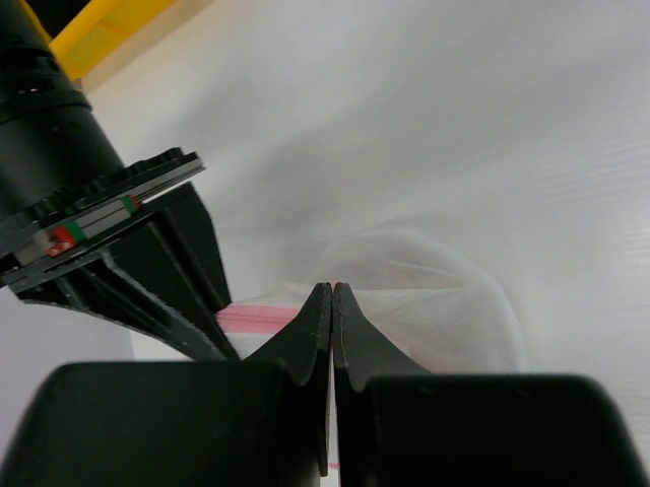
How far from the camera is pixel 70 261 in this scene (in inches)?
6.04

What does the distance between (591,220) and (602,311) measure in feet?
0.172

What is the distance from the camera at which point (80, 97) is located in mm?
172

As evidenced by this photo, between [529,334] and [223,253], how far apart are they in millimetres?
283

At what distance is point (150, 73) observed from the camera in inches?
17.37

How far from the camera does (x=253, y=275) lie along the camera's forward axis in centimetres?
38.0

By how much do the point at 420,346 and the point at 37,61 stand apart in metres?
0.269

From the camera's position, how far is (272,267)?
1.197 ft

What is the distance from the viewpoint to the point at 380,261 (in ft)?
0.990

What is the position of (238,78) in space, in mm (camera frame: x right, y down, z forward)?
(-85, -154, 366)

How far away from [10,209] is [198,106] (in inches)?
11.02

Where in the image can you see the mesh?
(437,294)

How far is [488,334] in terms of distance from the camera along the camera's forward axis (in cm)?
26.3

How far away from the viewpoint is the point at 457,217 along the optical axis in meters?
0.265

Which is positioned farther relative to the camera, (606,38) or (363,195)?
(363,195)

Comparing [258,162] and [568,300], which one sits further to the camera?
[258,162]

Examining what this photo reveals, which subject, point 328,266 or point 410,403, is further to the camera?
point 328,266

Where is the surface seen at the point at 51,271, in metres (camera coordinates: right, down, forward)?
(-0.118, 0.011, 0.165)
